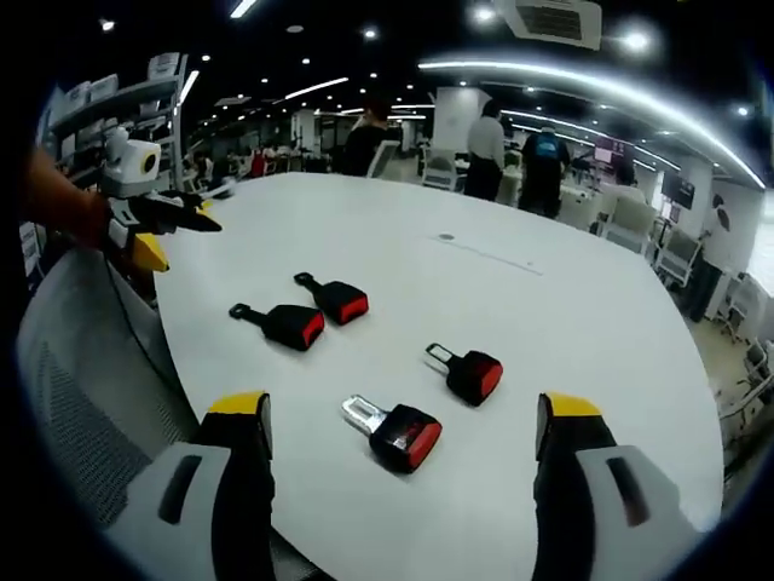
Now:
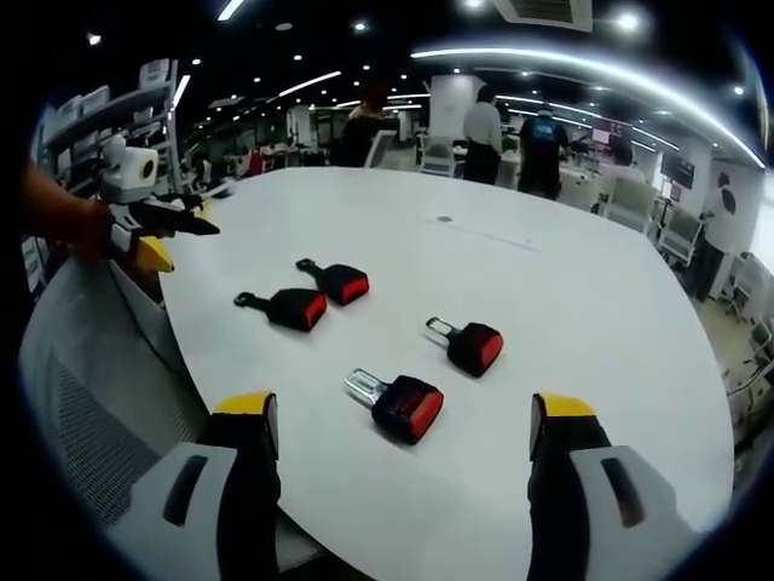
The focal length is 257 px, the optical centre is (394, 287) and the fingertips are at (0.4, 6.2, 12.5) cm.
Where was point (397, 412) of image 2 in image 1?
[395, 442]
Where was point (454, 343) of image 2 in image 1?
[453, 370]
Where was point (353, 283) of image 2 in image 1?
[352, 303]
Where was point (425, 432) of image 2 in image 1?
[421, 462]
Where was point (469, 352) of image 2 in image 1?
[469, 381]
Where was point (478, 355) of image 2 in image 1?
[477, 384]
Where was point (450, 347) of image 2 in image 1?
[449, 375]
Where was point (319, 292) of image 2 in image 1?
[317, 310]
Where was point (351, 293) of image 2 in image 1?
[349, 313]
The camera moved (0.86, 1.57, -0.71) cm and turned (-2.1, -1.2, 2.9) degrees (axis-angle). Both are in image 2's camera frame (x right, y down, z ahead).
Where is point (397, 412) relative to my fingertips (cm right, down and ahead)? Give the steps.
Match in image 1: (395, 442)
Lens distortion: too large to triangulate
Estimated depth: about 18.3 cm
Right of the camera: about 0.2 cm
Down from the camera: about 9.7 cm
Offset = (right, down, depth) - fingertips = (0.2, 9.7, 18.3) - (0.4, 6.2, 12.5) = (-0.2, 3.5, 5.8) cm
Between the fingers? no
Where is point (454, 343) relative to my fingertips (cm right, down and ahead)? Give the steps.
Match in image 1: (453, 370)
Lens distortion: too large to triangulate
Estimated depth: about 25.4 cm
Right of the camera: about 6.2 cm
Down from the camera: about 5.7 cm
Offset = (right, down, depth) - fingertips = (6.2, 5.7, 25.4) - (0.4, 6.2, 12.5) = (5.8, -0.5, 12.9) cm
Between the fingers? no
